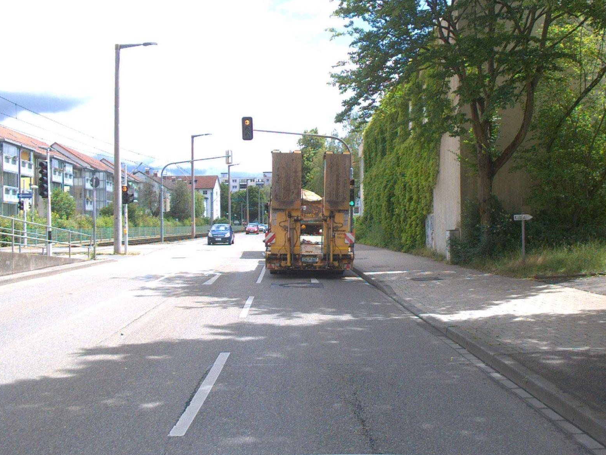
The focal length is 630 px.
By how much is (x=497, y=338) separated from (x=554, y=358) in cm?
133

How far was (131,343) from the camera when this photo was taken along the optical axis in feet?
27.1

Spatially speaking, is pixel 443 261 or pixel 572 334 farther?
pixel 443 261

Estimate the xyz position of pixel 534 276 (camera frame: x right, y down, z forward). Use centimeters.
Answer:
(551, 113, 1468)

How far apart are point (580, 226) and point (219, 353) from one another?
47.4ft

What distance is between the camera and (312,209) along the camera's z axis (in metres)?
28.6

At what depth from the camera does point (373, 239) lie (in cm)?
3875

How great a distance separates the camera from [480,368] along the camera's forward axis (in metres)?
6.83

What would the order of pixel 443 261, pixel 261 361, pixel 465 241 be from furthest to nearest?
pixel 443 261, pixel 465 241, pixel 261 361

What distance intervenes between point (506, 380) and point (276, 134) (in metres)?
24.6

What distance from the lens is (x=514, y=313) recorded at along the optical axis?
10106 millimetres

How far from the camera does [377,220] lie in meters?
40.4

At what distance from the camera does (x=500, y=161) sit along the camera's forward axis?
62.4 ft

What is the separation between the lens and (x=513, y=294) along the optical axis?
12271 millimetres

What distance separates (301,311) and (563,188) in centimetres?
1296

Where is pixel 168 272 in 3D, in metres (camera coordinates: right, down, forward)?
(-4.27, 1.36, 20.20)

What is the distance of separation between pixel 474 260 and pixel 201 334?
11895 mm

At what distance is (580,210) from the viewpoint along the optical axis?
720 inches

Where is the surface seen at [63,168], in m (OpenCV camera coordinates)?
(-27.03, -6.35, 71.99)

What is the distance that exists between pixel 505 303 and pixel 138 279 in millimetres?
10345

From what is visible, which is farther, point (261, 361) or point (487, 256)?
point (487, 256)

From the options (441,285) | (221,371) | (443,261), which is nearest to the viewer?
(221,371)

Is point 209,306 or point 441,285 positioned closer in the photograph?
point 209,306
